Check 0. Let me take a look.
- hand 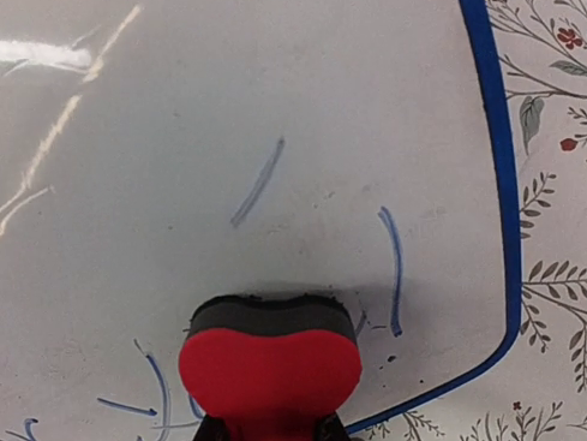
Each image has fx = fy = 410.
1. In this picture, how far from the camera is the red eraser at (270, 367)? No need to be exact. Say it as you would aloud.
eight centimetres
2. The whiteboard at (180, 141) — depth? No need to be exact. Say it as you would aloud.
seven centimetres
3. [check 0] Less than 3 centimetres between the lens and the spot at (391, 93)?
no
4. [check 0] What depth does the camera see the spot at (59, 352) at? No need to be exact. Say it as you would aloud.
ten centimetres
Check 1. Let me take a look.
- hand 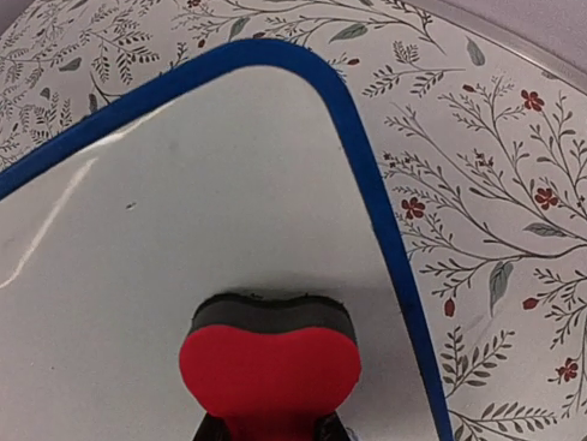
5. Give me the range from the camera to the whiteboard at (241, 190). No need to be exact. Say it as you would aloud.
eight centimetres
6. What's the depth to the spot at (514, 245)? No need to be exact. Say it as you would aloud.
twenty-two centimetres
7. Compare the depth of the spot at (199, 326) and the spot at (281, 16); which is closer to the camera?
the spot at (199, 326)
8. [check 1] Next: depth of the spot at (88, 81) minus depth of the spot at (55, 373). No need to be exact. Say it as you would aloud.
twenty-four centimetres
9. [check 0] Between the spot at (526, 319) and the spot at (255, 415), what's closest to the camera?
the spot at (255, 415)
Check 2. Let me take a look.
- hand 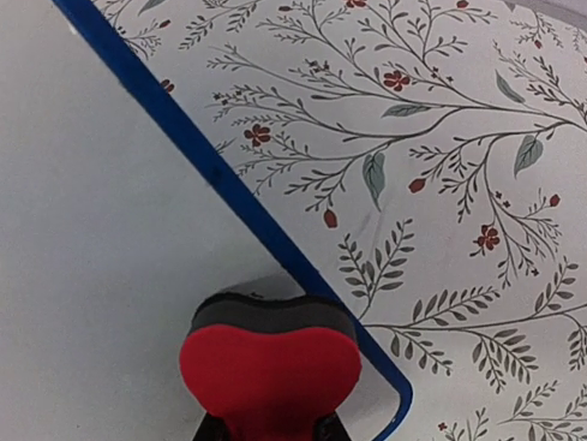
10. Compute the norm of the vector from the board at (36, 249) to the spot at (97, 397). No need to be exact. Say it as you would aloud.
four centimetres
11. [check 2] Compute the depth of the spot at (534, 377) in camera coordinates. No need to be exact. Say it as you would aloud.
eighteen centimetres
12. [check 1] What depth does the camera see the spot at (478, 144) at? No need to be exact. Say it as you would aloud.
twenty-five centimetres
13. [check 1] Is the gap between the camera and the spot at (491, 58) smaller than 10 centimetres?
no
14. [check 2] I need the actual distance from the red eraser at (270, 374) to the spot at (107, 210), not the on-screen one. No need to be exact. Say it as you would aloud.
five centimetres
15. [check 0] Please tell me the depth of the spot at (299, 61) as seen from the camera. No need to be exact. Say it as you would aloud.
seven centimetres
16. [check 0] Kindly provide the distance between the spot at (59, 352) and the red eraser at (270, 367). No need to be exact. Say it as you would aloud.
six centimetres
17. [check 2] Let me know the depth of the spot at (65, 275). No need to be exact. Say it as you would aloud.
eight centimetres
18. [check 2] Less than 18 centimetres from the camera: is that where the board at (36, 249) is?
yes
